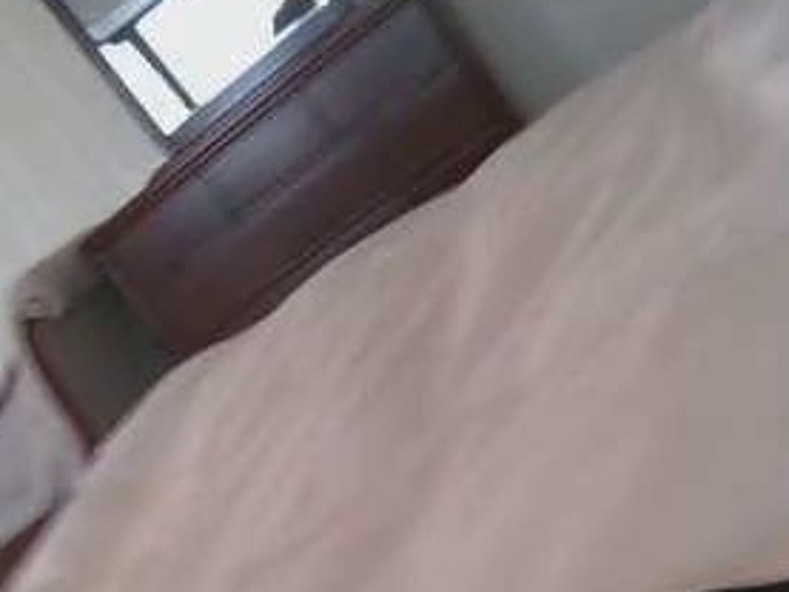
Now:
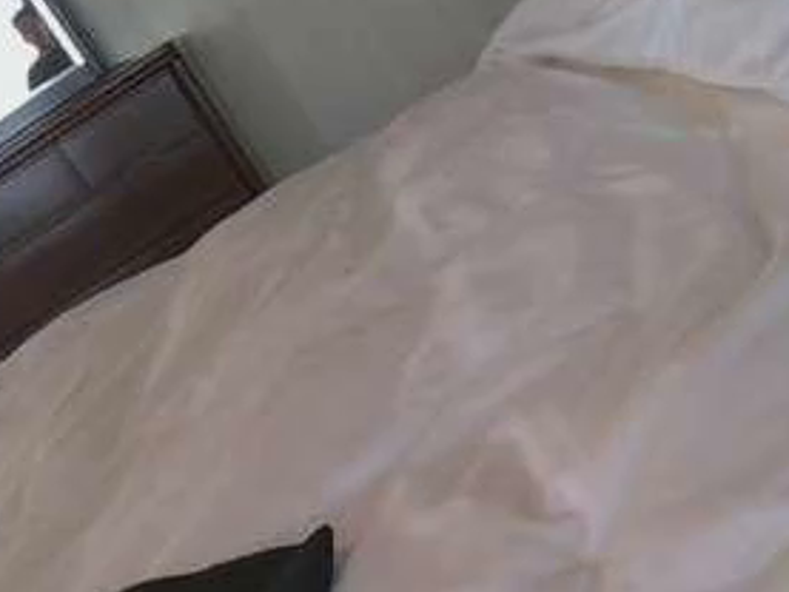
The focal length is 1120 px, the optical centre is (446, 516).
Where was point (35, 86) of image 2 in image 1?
[281, 31]
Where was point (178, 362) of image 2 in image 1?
[488, 310]
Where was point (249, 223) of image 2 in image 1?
[541, 145]
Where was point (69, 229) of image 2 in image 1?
[320, 178]
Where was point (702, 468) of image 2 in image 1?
out of view
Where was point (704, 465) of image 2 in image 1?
out of view
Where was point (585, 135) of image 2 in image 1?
out of view
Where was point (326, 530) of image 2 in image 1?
out of view
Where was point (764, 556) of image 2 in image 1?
out of view
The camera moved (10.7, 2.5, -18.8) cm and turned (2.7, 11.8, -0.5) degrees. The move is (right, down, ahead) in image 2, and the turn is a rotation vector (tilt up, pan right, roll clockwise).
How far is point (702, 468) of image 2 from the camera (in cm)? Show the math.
Match in image 1: out of view, so can't triangulate
Depth by eye ≈ 42.3 cm
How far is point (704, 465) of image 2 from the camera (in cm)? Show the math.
Match in image 1: out of view, so can't triangulate
Depth by eye ≈ 42.3 cm
